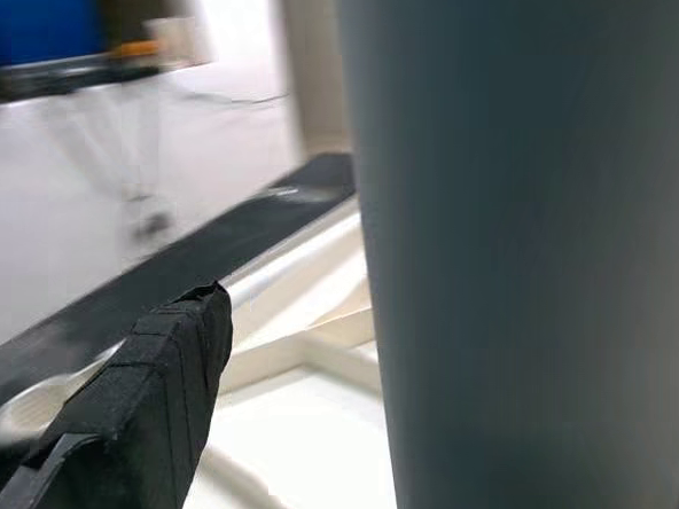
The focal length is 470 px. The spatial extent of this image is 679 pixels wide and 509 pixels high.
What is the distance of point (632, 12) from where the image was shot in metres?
0.03

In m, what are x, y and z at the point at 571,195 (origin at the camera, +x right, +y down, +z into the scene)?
(0.017, -0.004, 0.034)

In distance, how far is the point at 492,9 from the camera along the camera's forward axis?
0.101ft

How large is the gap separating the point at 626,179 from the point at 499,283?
0.47 inches

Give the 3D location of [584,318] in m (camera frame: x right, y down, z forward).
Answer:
(0.020, 0.005, 0.037)

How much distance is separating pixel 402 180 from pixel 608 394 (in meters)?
0.03

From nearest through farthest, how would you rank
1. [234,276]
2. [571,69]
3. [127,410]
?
[571,69] → [127,410] → [234,276]

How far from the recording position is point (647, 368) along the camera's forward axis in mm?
39

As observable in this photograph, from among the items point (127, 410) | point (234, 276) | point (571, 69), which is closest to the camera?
point (571, 69)

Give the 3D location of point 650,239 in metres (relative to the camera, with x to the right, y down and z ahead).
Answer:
(0.024, -0.001, 0.035)

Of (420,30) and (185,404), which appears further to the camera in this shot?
(185,404)

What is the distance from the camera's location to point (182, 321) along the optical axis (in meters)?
0.08

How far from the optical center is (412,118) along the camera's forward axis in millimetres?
37

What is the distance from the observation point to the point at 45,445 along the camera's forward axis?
5.8cm

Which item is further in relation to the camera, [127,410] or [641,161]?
[127,410]

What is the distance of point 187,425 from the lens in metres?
0.07

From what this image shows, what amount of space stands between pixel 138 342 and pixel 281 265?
393mm

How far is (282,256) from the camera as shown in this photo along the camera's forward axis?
48.2cm

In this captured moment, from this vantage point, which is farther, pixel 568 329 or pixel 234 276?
pixel 234 276

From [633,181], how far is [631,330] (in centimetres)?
1.3

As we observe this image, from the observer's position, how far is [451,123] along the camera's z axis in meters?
0.04
